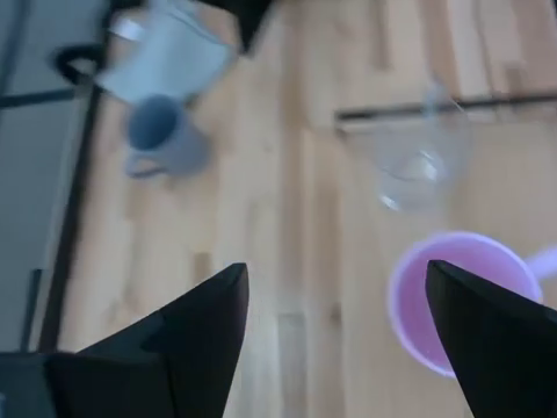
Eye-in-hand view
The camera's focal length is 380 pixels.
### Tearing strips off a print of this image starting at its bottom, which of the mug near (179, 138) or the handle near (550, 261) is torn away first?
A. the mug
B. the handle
B.

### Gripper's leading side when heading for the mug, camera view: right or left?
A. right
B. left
B.

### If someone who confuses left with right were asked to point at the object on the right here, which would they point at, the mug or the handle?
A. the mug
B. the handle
A.

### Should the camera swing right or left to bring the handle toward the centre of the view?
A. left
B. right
B.

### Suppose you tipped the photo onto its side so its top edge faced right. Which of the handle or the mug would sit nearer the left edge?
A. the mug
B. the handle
B.

